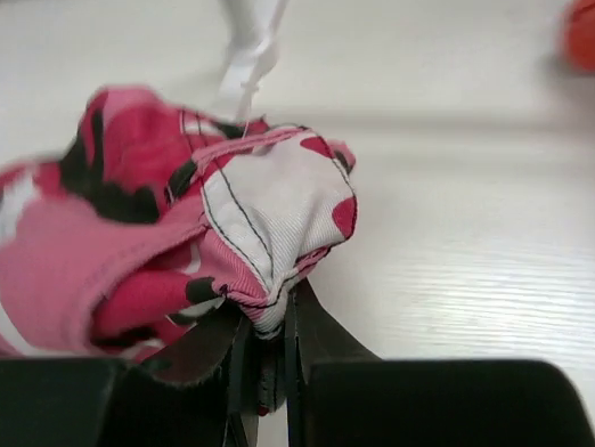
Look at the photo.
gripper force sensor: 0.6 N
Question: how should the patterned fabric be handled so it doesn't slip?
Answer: keep a firm grip and move slowly

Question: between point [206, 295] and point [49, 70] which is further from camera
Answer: point [49, 70]

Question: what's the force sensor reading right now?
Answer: 0.6 N

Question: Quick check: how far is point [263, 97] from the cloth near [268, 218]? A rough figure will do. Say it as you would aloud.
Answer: forty-two centimetres

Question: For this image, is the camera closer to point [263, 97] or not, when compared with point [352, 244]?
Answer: no

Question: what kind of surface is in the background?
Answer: a plain, smooth white surface

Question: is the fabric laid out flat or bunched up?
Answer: bunched up

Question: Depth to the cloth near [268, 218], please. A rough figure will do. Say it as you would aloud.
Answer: eleven centimetres

